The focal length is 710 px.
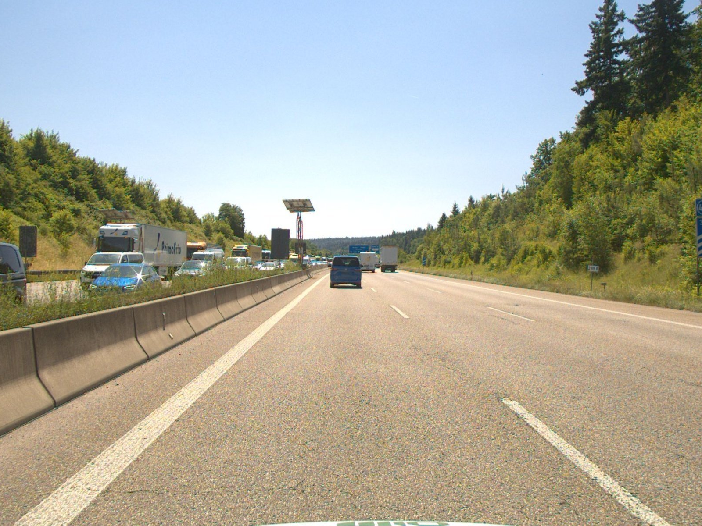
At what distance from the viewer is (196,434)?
6206 millimetres

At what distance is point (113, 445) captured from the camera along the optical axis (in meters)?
5.79

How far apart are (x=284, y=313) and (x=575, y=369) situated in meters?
11.4

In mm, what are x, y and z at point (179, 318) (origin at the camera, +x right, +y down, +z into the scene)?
(-3252, 1001, 13426)

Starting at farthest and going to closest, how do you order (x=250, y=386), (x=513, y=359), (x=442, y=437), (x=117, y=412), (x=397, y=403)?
(x=513, y=359), (x=250, y=386), (x=397, y=403), (x=117, y=412), (x=442, y=437)

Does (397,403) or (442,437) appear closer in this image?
(442,437)

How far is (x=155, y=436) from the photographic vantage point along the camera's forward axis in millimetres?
6091

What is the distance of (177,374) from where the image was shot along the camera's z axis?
938 cm

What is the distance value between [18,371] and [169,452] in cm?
214

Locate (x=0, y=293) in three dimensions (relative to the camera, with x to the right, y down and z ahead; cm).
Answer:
(-474, 39, 959)

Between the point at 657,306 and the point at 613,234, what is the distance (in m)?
25.1

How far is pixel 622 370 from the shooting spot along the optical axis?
10.2 meters

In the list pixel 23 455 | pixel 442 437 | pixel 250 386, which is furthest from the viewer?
pixel 250 386

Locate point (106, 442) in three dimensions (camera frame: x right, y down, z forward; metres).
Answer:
(-2.02, 1.40, 5.85)

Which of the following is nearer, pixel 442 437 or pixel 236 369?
pixel 442 437

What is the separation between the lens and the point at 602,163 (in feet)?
233

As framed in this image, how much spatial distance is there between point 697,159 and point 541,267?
779 inches

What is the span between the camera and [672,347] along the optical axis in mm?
12771

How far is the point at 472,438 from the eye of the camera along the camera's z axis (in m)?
6.14

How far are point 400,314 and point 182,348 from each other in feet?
29.9

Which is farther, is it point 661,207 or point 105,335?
point 661,207

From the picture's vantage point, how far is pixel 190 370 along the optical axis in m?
9.81

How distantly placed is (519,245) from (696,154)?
1320 inches
